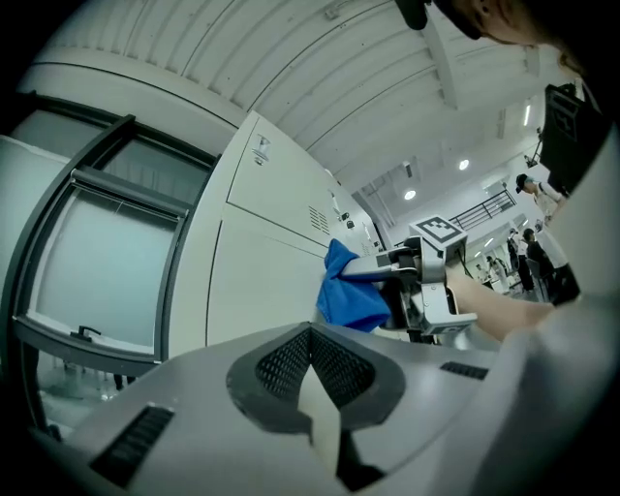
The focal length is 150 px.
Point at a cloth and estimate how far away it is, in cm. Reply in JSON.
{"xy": [349, 288], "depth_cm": 19.4}
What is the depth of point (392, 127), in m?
1.22
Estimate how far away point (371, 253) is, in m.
0.59
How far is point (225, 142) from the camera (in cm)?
99.7
